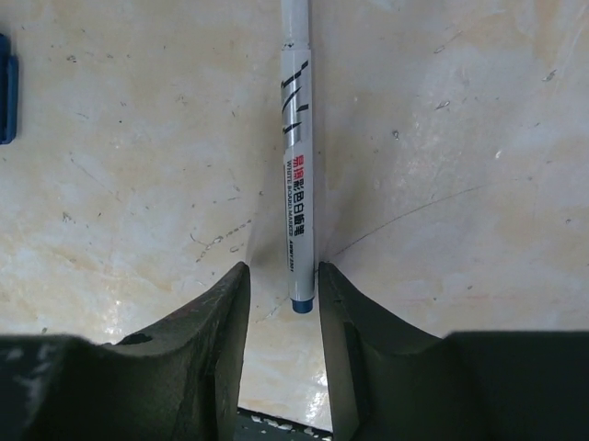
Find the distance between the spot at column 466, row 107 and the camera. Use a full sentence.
Looking through the camera, the spot at column 466, row 107 is about 120 mm away.

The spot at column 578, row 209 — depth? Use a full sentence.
In camera coordinates, the spot at column 578, row 209 has a depth of 130 mm.

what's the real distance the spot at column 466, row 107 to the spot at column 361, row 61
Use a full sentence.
Between the spot at column 466, row 107 and the spot at column 361, row 61, the distance is 39 mm.

